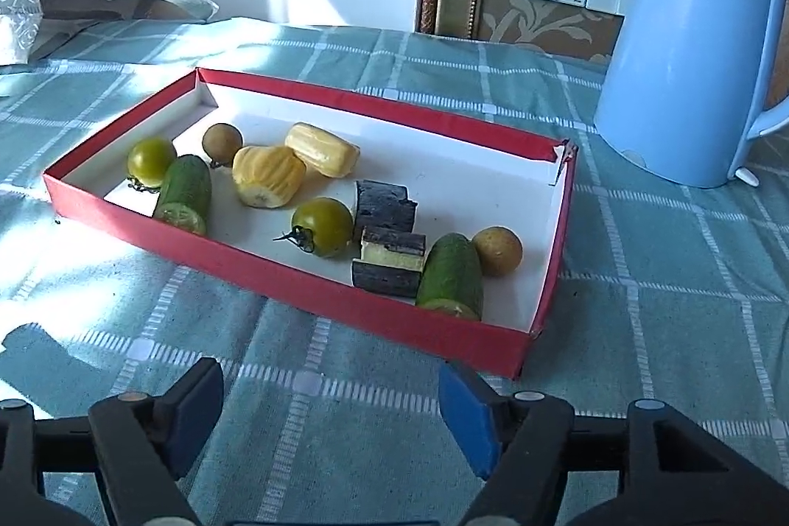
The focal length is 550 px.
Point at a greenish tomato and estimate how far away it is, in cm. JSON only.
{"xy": [150, 157], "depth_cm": 35.4}
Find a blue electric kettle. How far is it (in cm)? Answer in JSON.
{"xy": [686, 84], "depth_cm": 37.2}
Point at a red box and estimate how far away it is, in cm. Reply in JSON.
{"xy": [510, 177], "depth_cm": 38.6}
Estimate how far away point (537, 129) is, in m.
0.459
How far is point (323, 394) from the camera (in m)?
0.255
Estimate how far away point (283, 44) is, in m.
0.585
